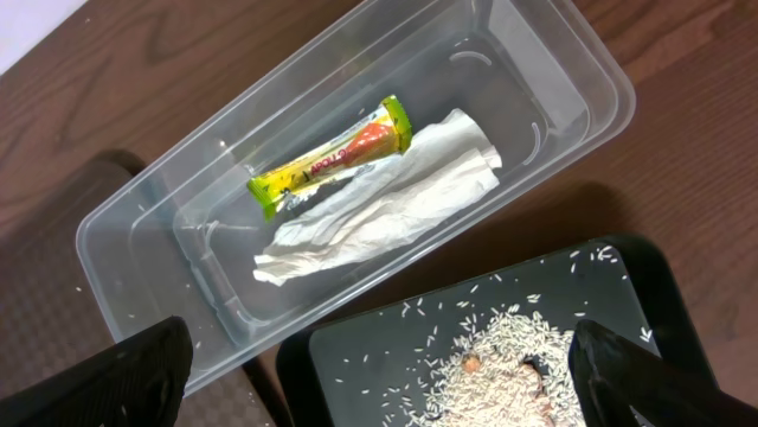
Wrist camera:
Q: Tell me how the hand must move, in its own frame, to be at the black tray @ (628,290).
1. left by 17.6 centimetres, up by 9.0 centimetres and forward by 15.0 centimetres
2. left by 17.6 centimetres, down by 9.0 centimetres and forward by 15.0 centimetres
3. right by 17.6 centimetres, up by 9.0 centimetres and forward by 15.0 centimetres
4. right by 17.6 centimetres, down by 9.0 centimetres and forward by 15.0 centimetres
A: 4.
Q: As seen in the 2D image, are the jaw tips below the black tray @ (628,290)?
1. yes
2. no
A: 1.
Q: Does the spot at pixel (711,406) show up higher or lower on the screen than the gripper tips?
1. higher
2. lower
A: 2.
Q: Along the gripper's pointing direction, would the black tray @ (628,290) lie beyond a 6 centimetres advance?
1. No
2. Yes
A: 2.
